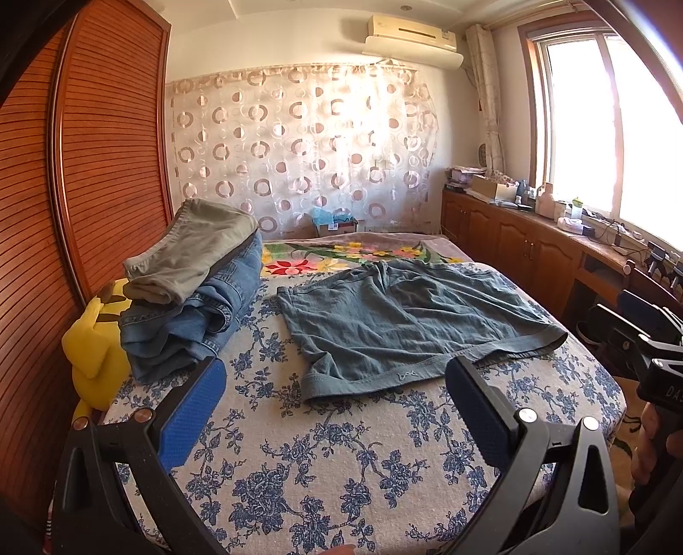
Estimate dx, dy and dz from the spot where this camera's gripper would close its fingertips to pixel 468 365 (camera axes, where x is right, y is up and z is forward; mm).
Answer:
(51, 5, -42)

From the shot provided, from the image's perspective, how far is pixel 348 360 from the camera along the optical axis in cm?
30.2

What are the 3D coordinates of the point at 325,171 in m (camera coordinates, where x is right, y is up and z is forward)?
(-0.081, 0.940, 1.991)

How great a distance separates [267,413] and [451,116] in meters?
2.604

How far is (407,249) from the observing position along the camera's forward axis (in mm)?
1393

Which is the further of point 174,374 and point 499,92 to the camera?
point 499,92

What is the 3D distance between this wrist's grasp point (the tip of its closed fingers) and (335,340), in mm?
212

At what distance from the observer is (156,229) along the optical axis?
982 millimetres

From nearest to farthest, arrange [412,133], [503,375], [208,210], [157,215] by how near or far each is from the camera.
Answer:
1. [503,375]
2. [208,210]
3. [157,215]
4. [412,133]

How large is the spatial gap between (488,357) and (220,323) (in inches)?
13.36

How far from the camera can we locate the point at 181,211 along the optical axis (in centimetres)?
37.5

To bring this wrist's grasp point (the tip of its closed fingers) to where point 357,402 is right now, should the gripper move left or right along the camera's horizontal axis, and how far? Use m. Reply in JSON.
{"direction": "right", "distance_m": 0.024}

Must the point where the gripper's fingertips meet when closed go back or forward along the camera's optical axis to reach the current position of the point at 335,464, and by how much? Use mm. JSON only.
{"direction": "forward", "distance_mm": 64}

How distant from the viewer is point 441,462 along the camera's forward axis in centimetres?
18.6

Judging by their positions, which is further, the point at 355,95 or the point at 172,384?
the point at 355,95

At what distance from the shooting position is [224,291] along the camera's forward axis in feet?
1.002

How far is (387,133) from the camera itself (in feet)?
6.181

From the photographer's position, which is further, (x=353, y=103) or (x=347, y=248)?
(x=353, y=103)

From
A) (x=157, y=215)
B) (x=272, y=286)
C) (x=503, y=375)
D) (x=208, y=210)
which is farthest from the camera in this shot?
(x=157, y=215)

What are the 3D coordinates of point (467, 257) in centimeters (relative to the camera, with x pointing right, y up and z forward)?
(70.7, 16.3, 127.8)

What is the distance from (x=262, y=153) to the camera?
5.996 ft

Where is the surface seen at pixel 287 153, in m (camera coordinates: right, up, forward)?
(-0.374, 1.061, 1.866)

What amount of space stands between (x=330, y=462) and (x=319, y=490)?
1.15 inches

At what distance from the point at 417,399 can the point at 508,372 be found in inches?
5.23

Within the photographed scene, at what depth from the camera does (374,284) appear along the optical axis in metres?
0.427

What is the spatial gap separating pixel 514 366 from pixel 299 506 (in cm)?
29.9

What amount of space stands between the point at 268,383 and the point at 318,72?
224.2 cm
